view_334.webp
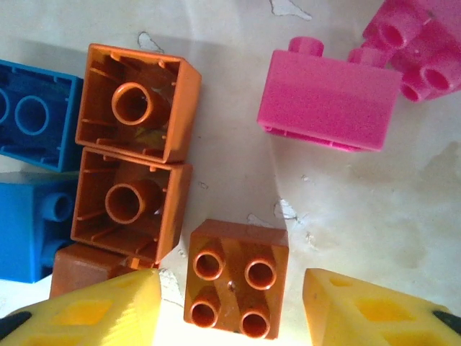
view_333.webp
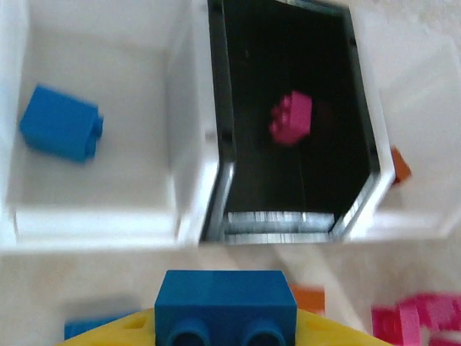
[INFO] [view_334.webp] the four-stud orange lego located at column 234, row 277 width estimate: 3 centimetres
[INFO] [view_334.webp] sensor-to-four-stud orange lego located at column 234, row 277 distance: 9 centimetres
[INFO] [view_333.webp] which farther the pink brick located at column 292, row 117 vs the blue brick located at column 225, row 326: The pink brick
